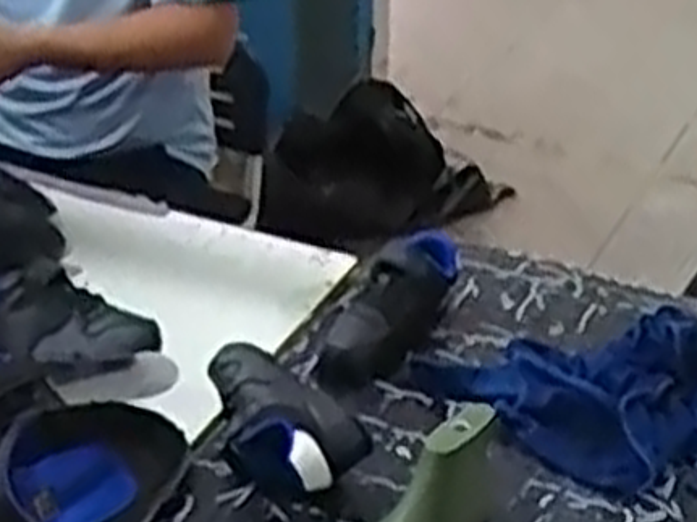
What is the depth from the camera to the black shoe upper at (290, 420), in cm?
95.7
